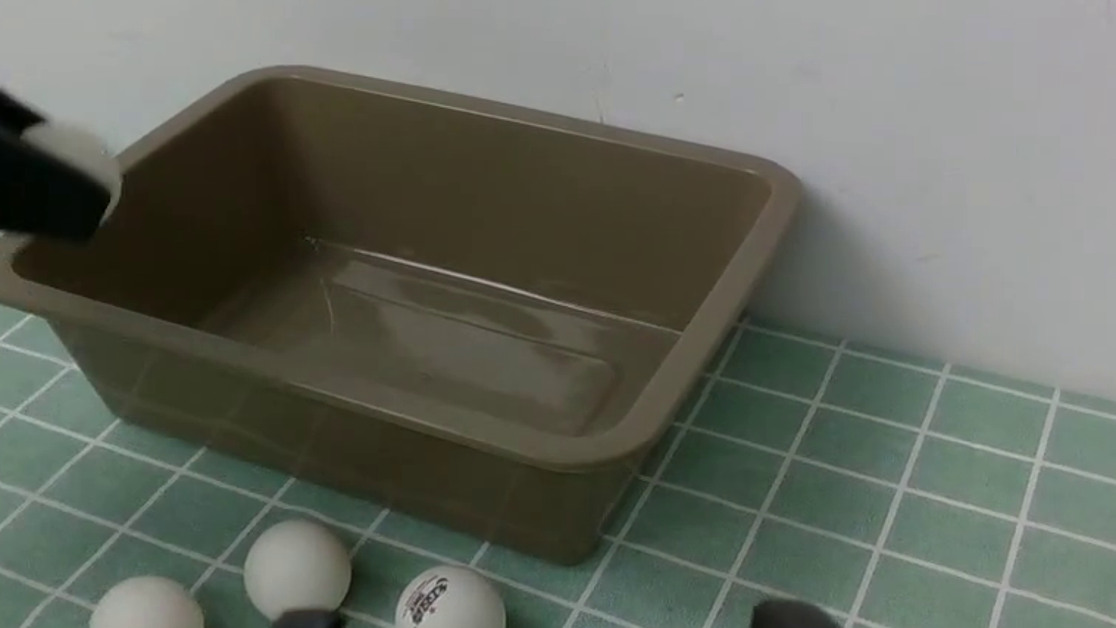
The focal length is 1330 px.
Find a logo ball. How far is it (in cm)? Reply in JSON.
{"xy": [450, 619], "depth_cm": 47.8}
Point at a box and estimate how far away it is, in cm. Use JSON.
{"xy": [413, 415], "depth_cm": 48.2}
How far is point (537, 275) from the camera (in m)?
0.68
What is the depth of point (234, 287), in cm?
69.1
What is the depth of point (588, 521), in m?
0.52
